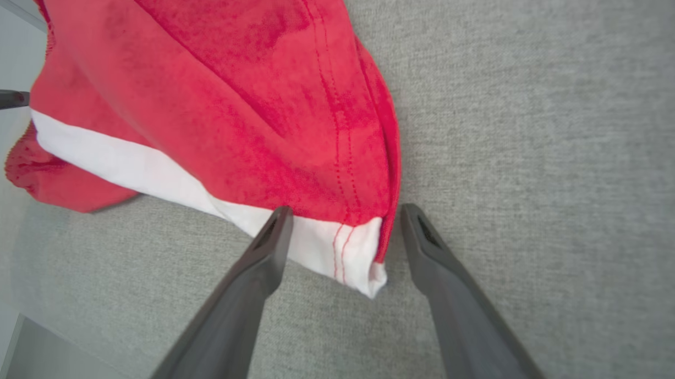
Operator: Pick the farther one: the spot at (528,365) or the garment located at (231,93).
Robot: garment located at (231,93)
